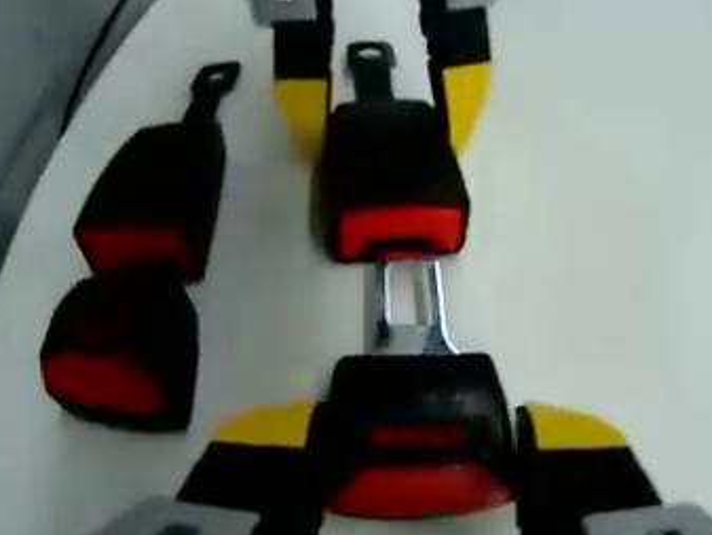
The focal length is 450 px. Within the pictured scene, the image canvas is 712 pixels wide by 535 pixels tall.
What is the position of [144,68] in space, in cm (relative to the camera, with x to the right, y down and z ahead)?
(-15.0, -13.0, 26.1)

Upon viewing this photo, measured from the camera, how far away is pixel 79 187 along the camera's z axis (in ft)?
0.65

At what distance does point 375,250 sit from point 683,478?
5.69 inches

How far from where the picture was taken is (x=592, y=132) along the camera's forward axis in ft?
0.70

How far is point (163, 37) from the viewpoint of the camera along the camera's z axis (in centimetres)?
28.7

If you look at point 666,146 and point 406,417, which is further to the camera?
point 666,146

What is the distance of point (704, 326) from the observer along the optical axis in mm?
145

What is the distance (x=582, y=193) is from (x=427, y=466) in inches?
5.89

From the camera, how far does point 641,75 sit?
9.93 inches

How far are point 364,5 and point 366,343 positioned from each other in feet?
0.89

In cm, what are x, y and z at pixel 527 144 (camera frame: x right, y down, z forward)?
(8.6, -6.1, 20.7)

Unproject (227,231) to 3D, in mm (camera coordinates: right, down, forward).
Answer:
(-54, -14, 181)

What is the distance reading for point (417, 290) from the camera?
16.3 cm

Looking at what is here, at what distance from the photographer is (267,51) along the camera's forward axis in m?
0.26

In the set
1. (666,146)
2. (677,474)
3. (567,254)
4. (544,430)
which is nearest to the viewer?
(544,430)

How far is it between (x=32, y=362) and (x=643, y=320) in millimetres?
247

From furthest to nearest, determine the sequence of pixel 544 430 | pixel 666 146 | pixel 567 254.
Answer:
pixel 666 146
pixel 567 254
pixel 544 430

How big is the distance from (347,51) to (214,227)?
14.2 centimetres

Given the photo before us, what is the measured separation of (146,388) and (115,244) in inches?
2.21

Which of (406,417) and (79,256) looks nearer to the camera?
(406,417)

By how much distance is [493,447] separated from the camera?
0.338ft

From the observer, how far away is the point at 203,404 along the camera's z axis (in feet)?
0.46

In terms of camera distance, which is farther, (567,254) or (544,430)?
(567,254)
